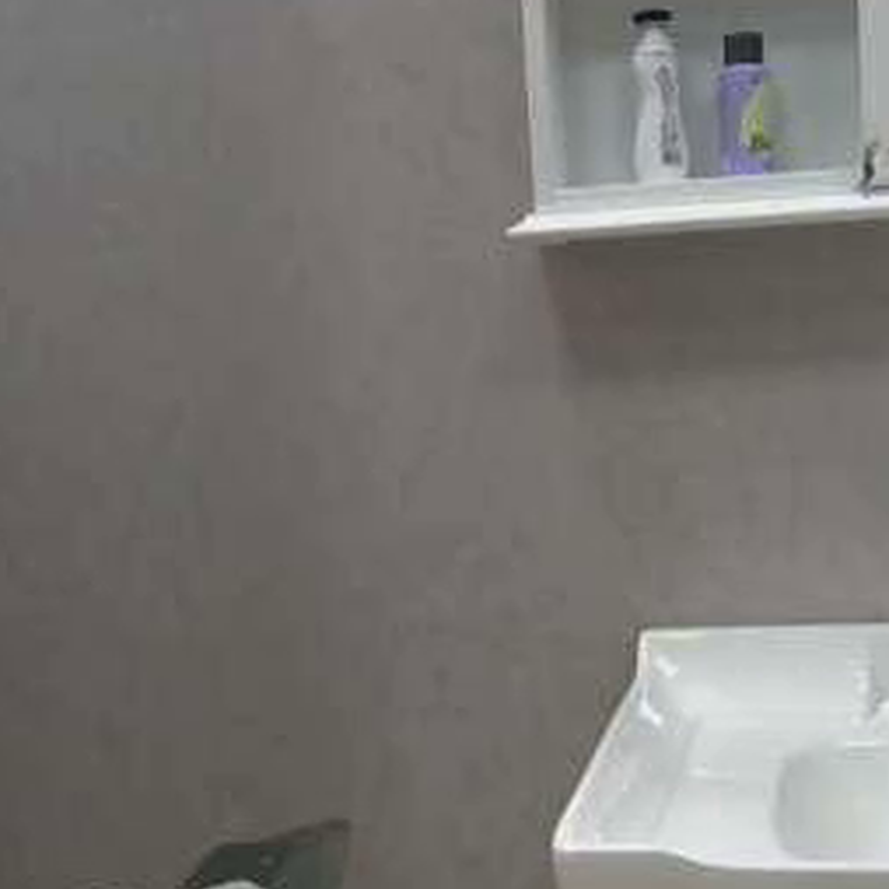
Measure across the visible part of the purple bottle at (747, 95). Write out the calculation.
Real size ≈ 11.7 cm
Edges: (747, 33), (747, 173)
Size in pixels = 173 - 33 = 140 px
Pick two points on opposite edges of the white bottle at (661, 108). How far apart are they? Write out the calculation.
Real size ≈ 14.5 cm
Edges: (661, 8), (661, 180)
Size in pixels = 180 - 8 = 172 px
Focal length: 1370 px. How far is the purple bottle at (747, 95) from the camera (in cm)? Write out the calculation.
Depth = focal length * real size / size in pixels = 1370 * 11.7 / 140 = 114.5 cm
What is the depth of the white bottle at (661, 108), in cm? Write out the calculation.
Depth = focal length * real size / size in pixels = 1370 * 14.5 / 172 = 115.5 cm
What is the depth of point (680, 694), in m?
1.236
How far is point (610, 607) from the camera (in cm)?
130.1
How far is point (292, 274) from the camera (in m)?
1.298
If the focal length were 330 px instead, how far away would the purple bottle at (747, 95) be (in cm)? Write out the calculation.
Depth = focal length * real size / size in pixels = 330 * 11.7 / 140 = 27.6 cm
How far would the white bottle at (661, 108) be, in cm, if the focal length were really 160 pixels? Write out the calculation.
Depth = focal length * real size / size in pixels = 160 * 14.5 / 172 = 13.5 cm
